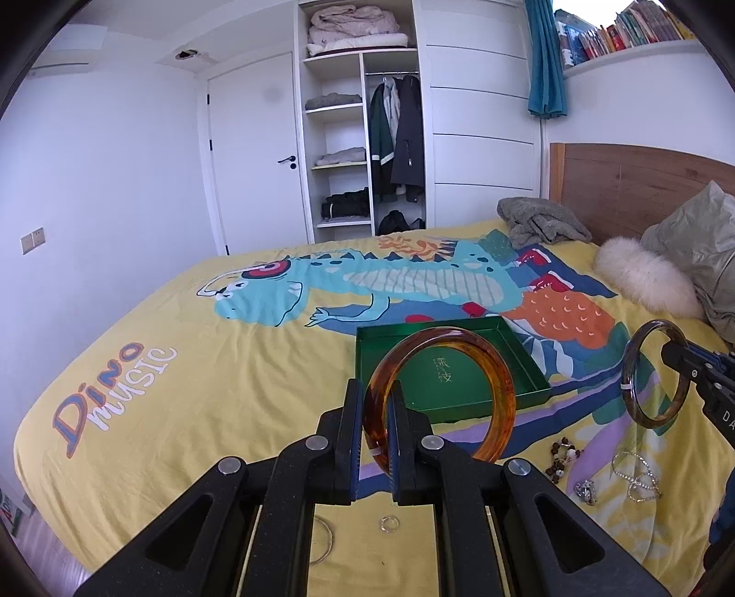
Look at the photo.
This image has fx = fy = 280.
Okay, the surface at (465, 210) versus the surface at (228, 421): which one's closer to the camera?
surface at (228, 421)
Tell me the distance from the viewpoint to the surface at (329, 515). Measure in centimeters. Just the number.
26.7
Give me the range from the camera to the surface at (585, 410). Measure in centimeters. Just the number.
33.1
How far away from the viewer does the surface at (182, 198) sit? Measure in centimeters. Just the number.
178.3
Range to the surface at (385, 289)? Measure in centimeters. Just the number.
74.8
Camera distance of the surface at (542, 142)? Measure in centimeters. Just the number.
124.7
